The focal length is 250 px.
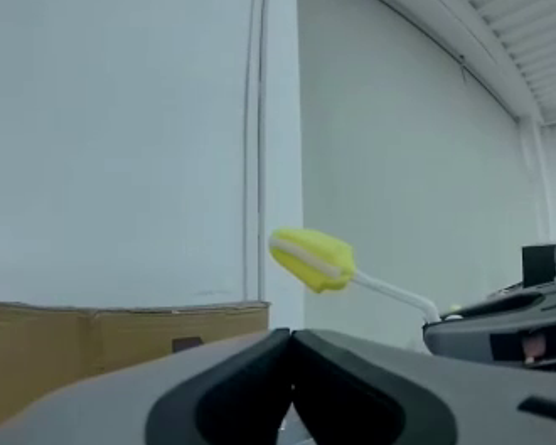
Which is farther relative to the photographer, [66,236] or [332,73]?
[332,73]

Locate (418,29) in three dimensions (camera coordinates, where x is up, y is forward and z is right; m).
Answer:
(1.441, 1.441, 1.042)

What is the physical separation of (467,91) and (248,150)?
2.29 metres

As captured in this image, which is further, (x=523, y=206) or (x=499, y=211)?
(x=523, y=206)

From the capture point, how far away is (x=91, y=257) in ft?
1.26

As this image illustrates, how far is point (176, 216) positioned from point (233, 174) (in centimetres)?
14.4

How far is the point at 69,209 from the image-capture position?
1.226 feet

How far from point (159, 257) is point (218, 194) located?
0.16 m

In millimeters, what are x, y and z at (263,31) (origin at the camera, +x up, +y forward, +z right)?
(504, 570, -43)

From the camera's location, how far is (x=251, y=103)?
1.794 ft

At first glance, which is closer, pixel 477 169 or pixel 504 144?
pixel 477 169

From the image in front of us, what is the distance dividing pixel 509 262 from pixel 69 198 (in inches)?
110.43

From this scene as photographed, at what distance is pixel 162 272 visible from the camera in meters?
0.44

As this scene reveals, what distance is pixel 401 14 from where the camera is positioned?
4.427 feet

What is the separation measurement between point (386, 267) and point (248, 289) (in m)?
0.70

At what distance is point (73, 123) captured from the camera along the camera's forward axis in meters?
0.38

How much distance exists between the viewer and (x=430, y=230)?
1164 millimetres

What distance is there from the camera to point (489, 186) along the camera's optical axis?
1652 millimetres

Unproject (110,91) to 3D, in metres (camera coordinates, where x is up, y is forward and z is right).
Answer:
(0.252, 0.416, -0.333)

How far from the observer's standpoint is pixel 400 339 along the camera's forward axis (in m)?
0.98

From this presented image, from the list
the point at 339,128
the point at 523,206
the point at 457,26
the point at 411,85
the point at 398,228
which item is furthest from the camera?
the point at 523,206

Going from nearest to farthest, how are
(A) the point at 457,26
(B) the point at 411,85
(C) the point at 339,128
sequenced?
(C) the point at 339,128 < (B) the point at 411,85 < (A) the point at 457,26

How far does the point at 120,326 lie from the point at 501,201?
103.34 inches
